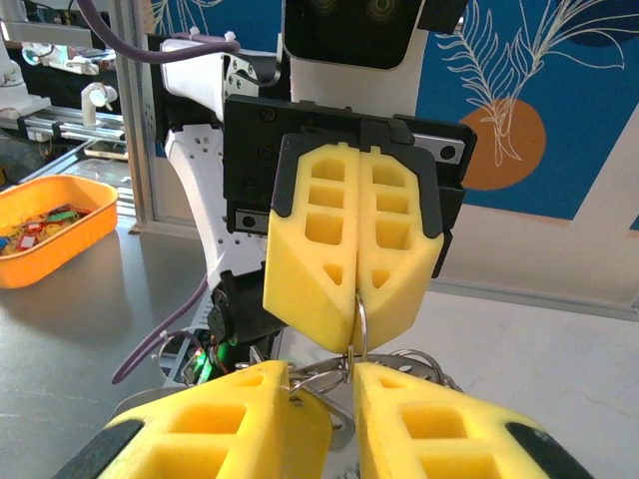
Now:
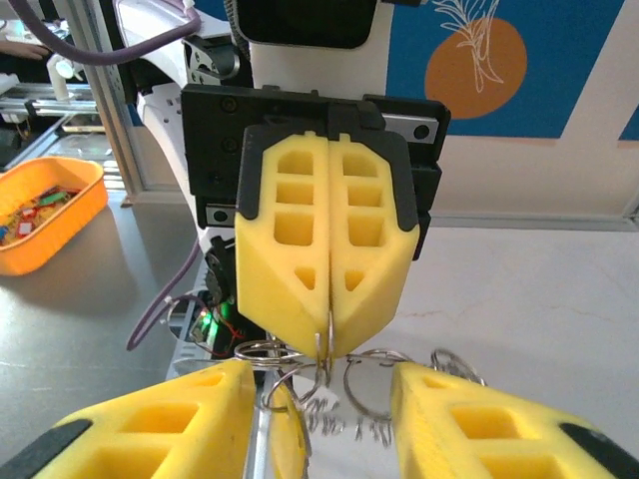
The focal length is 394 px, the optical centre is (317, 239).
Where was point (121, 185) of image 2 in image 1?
[132, 212]
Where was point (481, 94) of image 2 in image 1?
[499, 168]
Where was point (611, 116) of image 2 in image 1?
[623, 204]
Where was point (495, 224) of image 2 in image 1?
[503, 297]
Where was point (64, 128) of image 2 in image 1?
[85, 151]
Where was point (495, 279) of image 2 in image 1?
[504, 355]
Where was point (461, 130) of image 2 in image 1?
[477, 201]
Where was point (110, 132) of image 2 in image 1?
[132, 157]
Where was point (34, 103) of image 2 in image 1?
[61, 125]
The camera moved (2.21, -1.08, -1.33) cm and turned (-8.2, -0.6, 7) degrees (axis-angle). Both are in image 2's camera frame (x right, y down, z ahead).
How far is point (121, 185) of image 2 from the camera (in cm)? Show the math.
Same point in image 1: (132, 212)
Lens distortion: small
With the camera's turn undone = (132, 212) rotated by (8.2, 0.6, -7) degrees = (129, 178)
Disparity in x = 129 − 121 = 8 px, too small to triangulate
Depth by eye ≈ 77.1 cm
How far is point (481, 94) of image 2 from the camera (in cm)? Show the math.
Same point in image 1: (499, 168)
Lens distortion: small
With the camera's turn undone = (499, 168) rotated by (8.2, 0.6, -7) degrees = (498, 84)
Disparity in x = 498 − 481 = 17 px
Pixels from centre = 498 − 317 = 181 px
Depth = (focal length × move right − pixels from centre × move ahead) / disparity = (394 × 2.21 − 181 × (-1.33)) / 17 = (870.74 − (-240.73)) / 17 = 1111.47 / 17 = 65.4 cm
